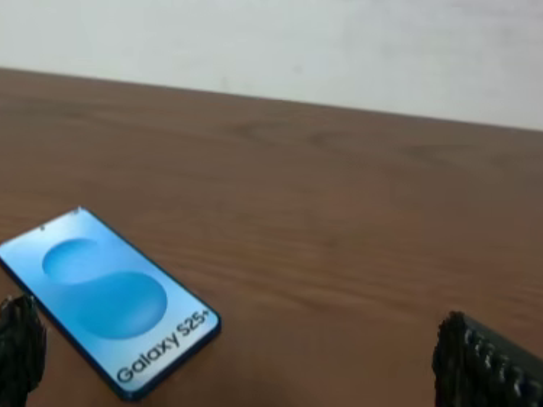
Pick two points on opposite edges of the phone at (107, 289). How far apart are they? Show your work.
True span ≈ 7.4 cm
Edges: (62, 331), (145, 256)
Apparent span = √((145 - 62)² + (331 - 256)²) = 112 px
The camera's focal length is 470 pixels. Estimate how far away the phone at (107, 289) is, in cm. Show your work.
Depth = focal length · true span / apparent span = 470 · 7.4 / 112 = 31.1 cm
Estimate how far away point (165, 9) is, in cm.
56.2
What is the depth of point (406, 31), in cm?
55.5
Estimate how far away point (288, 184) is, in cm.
44.2
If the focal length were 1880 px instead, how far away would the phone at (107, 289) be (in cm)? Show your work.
Depth = focal length · true span / apparent span = 1880 · 7.4 / 112 = 124.2 cm
